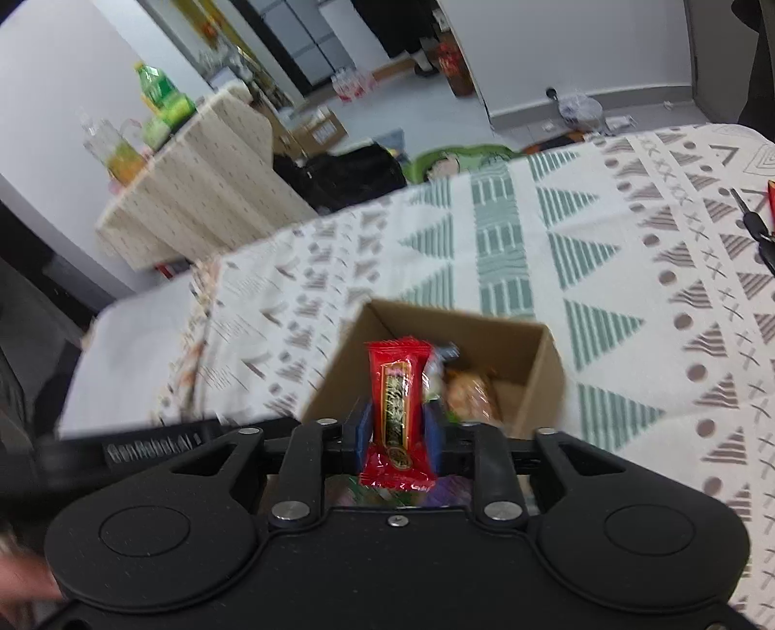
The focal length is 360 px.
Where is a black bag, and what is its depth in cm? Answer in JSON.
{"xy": [334, 182], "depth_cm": 108.7}
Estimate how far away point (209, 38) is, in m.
2.067
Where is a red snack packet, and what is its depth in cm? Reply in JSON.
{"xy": [396, 460], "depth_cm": 13.3}
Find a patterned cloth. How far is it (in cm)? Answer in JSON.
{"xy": [211, 193], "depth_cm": 73.5}
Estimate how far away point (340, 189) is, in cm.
106.5
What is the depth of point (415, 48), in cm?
172.3
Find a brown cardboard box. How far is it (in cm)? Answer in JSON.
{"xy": [507, 339], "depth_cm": 24.1}
